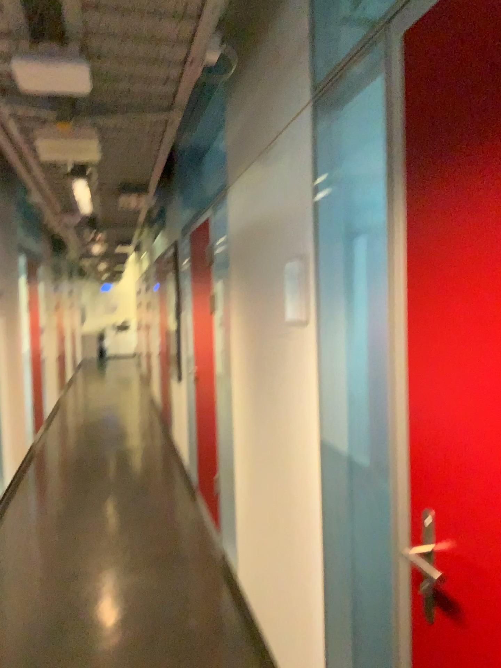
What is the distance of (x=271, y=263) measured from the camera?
7.04 ft

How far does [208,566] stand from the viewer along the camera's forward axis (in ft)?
10.7

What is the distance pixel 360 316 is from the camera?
1.66 m

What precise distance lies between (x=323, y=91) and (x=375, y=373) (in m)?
0.85

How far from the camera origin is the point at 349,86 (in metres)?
1.58

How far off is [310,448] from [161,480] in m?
3.38

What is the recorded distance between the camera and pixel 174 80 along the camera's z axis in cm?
193

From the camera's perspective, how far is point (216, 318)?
3430 millimetres

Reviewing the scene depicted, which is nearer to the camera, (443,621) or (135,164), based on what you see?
(443,621)

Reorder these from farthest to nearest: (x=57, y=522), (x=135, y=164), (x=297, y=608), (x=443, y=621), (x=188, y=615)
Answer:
(x=57, y=522) > (x=135, y=164) > (x=188, y=615) > (x=297, y=608) > (x=443, y=621)

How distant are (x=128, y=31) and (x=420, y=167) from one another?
99 cm

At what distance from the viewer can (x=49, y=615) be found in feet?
9.14

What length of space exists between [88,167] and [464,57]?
226 centimetres

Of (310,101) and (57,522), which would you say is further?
(57,522)

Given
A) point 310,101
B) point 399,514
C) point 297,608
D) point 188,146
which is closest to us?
point 399,514

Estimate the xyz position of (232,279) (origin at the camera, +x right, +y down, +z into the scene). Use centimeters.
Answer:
(-9, -25, 290)

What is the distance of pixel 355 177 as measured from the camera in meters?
1.63

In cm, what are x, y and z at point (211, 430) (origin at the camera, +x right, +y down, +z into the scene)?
(-26, 71, 380)

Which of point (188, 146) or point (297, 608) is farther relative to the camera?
point (188, 146)

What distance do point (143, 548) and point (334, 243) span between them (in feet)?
8.75

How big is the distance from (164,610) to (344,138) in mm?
2391

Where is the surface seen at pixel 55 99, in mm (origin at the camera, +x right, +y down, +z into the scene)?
(-676, -790, 1932)

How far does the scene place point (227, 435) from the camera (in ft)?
10.4
